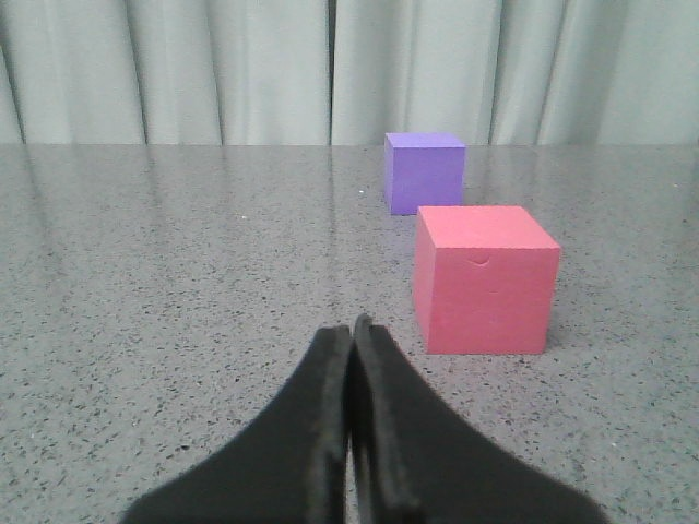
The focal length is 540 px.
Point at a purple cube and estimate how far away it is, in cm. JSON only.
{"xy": [423, 166], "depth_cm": 44.8}
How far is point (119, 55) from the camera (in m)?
0.636
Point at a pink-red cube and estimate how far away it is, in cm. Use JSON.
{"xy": [486, 259], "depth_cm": 25.7}
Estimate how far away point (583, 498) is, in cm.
5.4
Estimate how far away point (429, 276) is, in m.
0.271
